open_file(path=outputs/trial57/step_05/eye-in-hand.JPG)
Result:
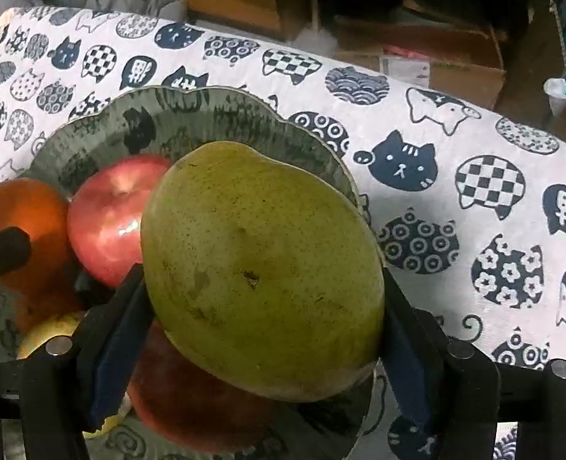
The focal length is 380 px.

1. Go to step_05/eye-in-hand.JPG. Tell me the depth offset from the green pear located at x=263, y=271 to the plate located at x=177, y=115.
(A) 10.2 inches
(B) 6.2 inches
(B)
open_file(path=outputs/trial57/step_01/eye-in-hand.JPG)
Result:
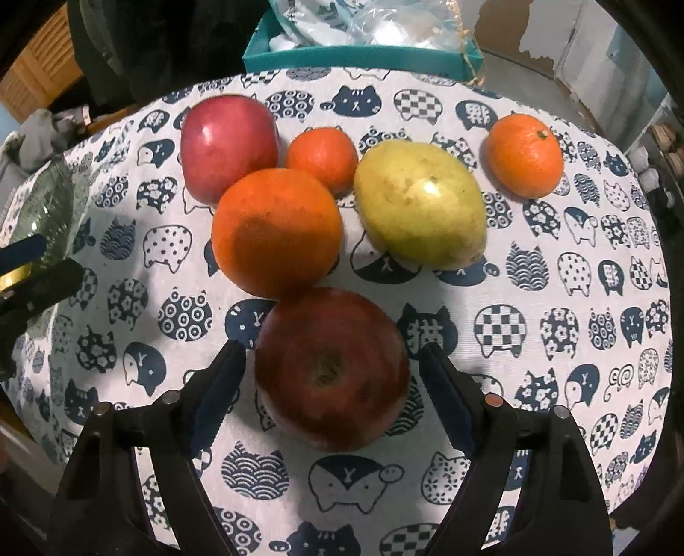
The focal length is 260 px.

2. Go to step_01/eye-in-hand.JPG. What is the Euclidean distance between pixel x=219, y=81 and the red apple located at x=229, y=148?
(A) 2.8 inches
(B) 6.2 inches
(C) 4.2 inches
(B)
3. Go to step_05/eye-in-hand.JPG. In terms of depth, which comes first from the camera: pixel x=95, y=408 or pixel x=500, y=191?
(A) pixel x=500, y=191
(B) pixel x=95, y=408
(B)
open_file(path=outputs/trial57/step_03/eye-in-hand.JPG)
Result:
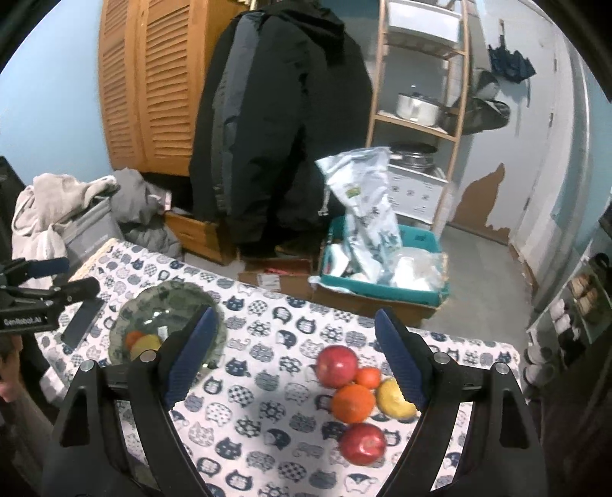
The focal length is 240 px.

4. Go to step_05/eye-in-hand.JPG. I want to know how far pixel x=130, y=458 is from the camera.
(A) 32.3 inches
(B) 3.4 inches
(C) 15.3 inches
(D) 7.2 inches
(D)
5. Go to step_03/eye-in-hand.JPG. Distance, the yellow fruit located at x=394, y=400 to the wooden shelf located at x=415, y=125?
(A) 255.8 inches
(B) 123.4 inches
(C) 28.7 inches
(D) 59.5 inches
(C)
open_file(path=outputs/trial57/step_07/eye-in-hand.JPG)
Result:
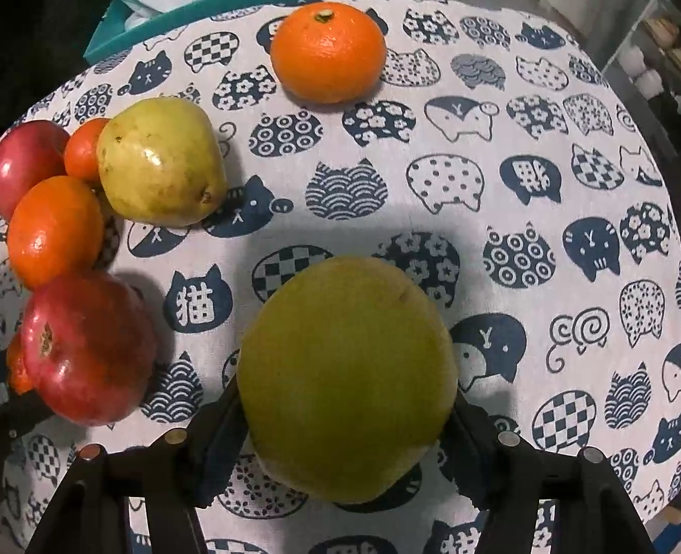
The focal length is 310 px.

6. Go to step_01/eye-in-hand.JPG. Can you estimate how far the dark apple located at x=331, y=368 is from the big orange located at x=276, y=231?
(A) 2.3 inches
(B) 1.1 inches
(A)
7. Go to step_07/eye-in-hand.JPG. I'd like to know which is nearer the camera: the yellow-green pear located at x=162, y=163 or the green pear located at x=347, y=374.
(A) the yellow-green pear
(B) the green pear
(B)
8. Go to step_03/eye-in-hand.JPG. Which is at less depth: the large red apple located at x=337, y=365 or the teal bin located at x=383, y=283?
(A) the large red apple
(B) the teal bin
(A)
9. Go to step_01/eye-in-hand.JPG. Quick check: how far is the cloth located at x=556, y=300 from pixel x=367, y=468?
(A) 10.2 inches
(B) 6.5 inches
(B)
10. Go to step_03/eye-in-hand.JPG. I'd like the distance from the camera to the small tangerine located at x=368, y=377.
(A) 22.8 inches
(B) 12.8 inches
(B)
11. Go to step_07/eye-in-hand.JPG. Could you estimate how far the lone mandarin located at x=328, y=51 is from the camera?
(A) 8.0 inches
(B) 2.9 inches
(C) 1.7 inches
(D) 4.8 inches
(D)
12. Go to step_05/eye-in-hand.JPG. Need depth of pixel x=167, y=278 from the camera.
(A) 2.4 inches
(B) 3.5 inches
(B)
